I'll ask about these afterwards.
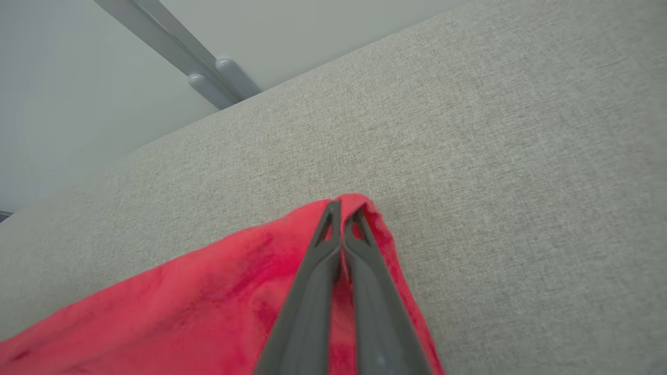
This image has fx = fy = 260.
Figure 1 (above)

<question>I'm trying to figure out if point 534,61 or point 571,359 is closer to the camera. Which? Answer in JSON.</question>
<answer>{"result": "point 571,359"}</answer>
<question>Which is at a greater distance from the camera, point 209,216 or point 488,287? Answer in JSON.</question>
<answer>{"result": "point 209,216"}</answer>
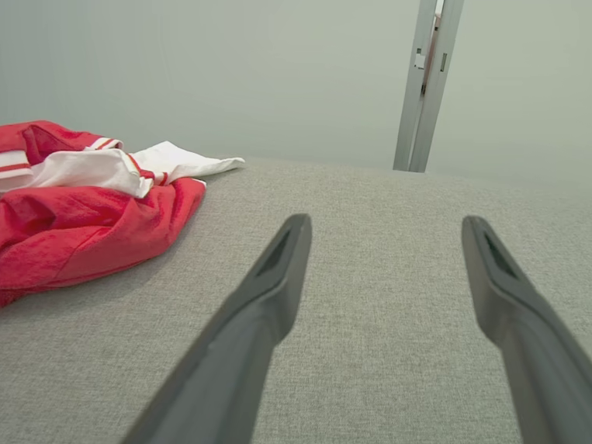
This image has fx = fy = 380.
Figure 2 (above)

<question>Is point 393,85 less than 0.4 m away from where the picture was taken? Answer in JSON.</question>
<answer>{"result": false}</answer>
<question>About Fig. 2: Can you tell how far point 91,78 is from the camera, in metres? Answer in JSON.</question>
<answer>{"result_m": 0.812}</answer>
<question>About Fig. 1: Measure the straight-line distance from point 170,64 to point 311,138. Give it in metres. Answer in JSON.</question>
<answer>{"result_m": 0.455}</answer>
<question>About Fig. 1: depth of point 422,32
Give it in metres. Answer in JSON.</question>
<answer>{"result_m": 0.222}</answer>
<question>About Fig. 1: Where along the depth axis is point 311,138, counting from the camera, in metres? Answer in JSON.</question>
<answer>{"result_m": 0.212}</answer>
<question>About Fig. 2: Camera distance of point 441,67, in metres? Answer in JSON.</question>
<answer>{"result_m": 0.713}</answer>
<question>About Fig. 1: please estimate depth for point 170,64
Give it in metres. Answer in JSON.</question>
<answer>{"result_m": 0.490}</answer>
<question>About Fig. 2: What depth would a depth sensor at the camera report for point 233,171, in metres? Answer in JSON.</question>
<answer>{"result_m": 0.488}</answer>
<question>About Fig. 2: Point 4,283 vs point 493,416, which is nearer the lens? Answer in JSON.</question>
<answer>{"result": "point 493,416"}</answer>
